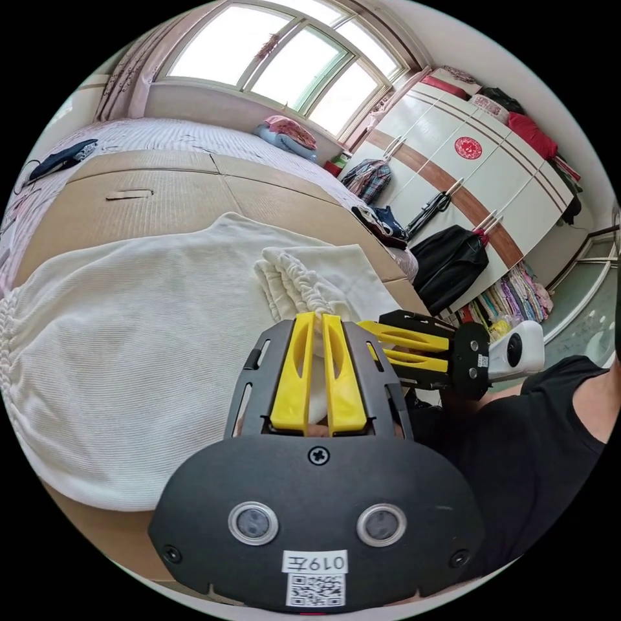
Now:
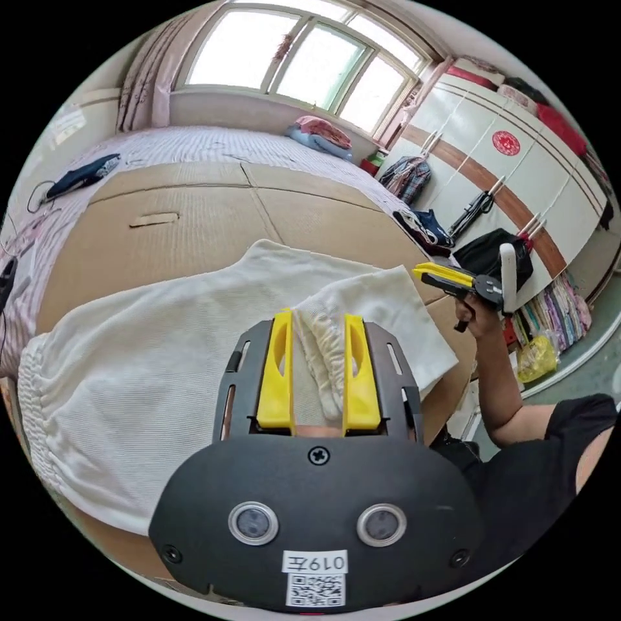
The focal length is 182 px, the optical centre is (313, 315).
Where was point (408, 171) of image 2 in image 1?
[369, 173]
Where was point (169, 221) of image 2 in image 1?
[144, 196]
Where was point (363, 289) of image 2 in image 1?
[320, 257]
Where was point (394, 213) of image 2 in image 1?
[352, 208]
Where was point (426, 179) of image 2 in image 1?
[386, 181]
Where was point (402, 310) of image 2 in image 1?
[358, 280]
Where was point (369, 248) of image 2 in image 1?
[327, 231]
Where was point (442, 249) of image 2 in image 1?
[397, 241]
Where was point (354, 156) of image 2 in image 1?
[318, 157]
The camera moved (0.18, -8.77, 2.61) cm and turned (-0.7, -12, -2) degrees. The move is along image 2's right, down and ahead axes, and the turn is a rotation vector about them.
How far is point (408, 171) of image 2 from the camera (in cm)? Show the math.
Match in image 1: (369, 173)
Lens distortion: too large to triangulate
Estimated depth ≈ 192.5 cm
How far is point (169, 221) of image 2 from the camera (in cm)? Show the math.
Match in image 1: (144, 196)
Lens distortion: too large to triangulate
Estimated depth ≈ 32.9 cm
